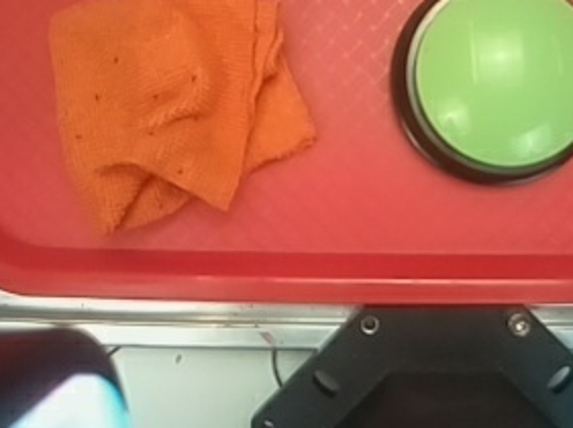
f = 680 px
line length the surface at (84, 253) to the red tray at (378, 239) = 121 millimeters.
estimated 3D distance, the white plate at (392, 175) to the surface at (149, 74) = White plate not found.
